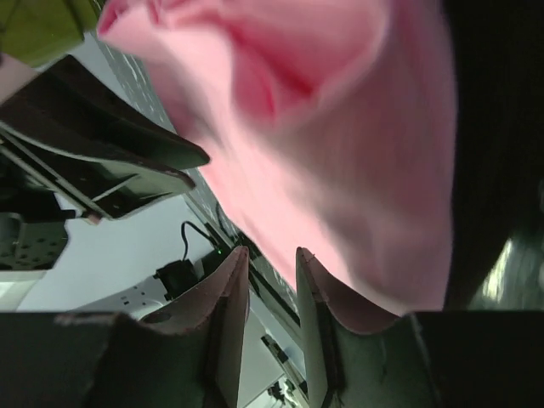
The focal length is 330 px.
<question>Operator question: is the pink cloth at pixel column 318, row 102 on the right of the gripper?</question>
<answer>Yes.</answer>
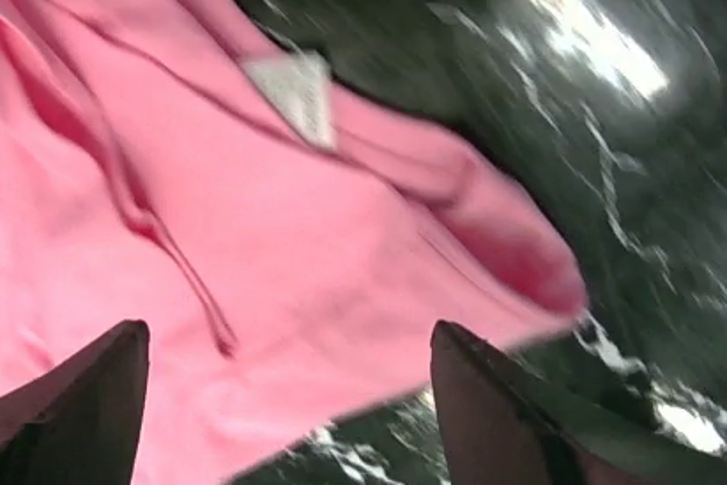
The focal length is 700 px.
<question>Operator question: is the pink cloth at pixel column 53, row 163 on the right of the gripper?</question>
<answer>No.</answer>
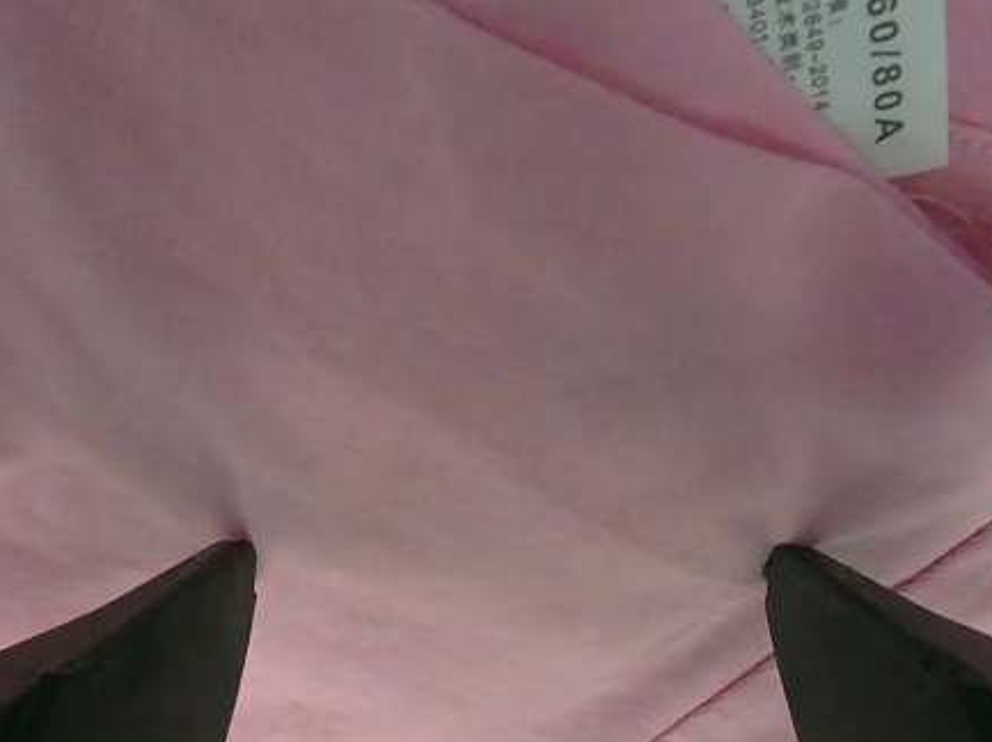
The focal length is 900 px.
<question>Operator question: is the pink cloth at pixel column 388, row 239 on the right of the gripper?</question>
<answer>No.</answer>
